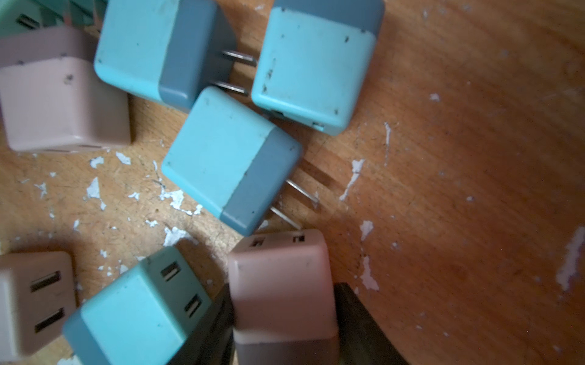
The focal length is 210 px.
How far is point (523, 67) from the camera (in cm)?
9.3
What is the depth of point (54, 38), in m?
0.083
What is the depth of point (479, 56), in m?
0.095
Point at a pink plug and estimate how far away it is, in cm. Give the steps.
Position in the image: (280, 269)
Opposite edges: (232, 305), (334, 295)
Size in pixels = √((334 − 232)² + (305 − 295)²) = 102 px
Actual size ≈ 3.9 cm
Distance from the camera = focal length × actual size ÷ size in pixels = 210 × 3.9 ÷ 102 = 8.0 cm
